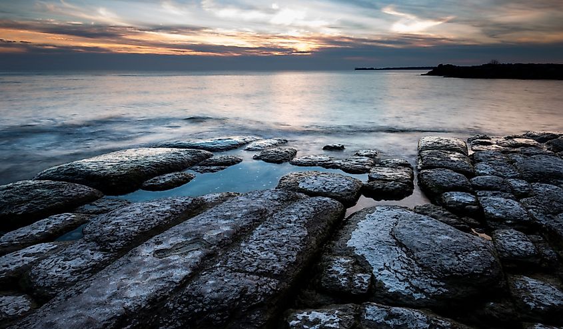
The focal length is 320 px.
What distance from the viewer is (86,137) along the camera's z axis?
11719mm

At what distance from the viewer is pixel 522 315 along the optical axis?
105 inches

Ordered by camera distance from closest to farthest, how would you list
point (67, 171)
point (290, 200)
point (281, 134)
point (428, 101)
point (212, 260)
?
point (212, 260) < point (290, 200) < point (67, 171) < point (281, 134) < point (428, 101)

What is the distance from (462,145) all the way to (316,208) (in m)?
6.07

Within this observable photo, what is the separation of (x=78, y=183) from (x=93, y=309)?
13.4ft

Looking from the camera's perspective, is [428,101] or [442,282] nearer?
[442,282]

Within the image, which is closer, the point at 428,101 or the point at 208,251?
the point at 208,251

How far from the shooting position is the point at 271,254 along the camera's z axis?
3160 mm

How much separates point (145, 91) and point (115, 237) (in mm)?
40669

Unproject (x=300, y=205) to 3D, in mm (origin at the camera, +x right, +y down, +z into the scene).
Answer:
(257, 540, 4305)

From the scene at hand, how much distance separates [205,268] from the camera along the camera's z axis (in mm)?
2938

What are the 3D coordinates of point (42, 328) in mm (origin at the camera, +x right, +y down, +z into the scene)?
(-1711, 1176, 2326)

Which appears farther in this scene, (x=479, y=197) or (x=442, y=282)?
(x=479, y=197)

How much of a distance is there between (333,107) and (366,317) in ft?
69.2

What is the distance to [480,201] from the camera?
4.85 m

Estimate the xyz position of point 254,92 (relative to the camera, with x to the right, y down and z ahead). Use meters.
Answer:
(-3.24, -8.75, 39.41)

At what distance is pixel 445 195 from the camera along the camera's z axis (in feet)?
17.0

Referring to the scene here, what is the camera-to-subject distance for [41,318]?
2.44 meters

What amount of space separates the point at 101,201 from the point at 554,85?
5592 cm

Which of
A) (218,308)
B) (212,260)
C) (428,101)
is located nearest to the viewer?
(218,308)

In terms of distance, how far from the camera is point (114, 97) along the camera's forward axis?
29.5 m

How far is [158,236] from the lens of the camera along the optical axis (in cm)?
349

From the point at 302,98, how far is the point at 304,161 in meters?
23.6
